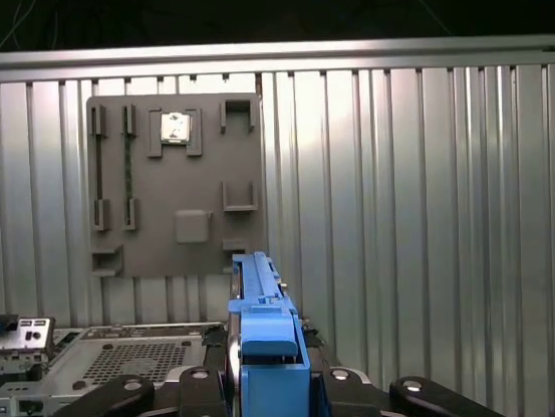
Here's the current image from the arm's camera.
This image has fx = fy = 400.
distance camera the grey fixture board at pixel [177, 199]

475 millimetres

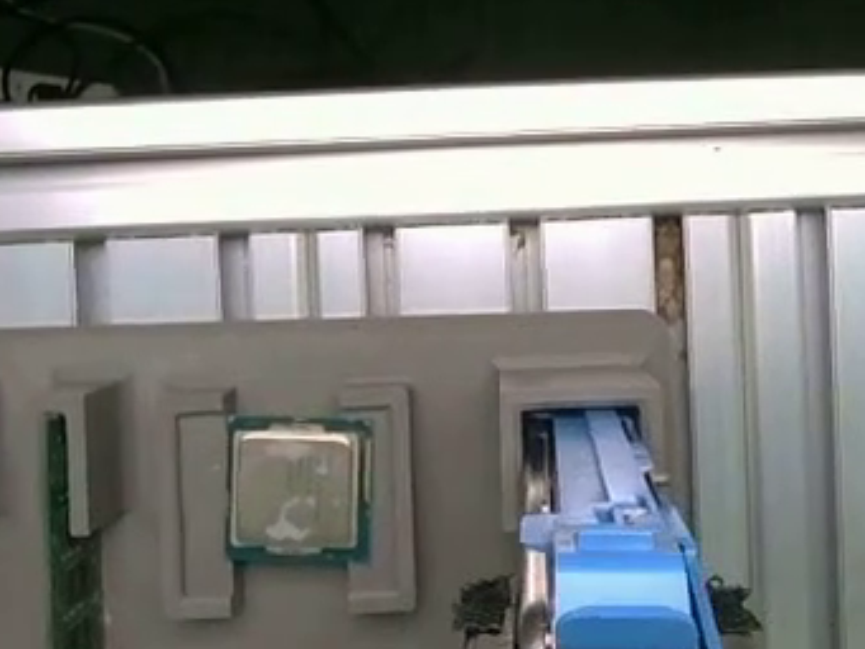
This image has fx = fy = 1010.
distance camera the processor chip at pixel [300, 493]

255 millimetres

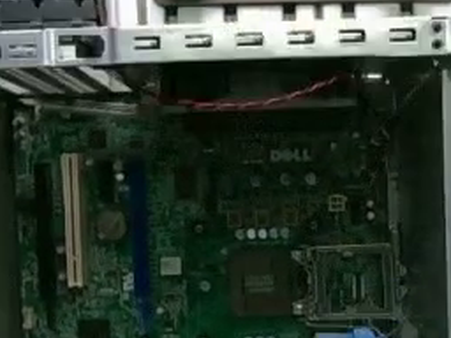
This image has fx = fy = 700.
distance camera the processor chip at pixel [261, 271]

452 millimetres

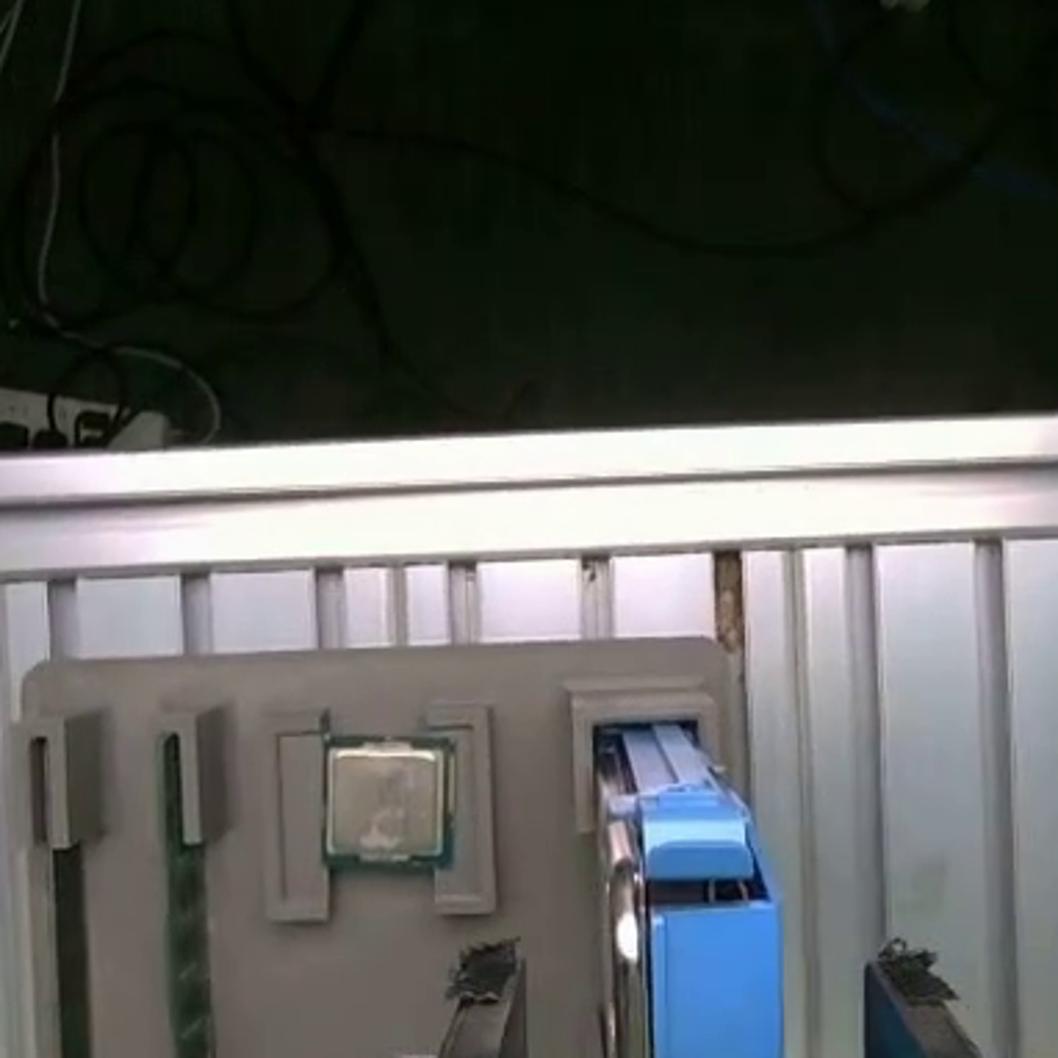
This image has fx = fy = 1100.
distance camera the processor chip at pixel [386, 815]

305 millimetres

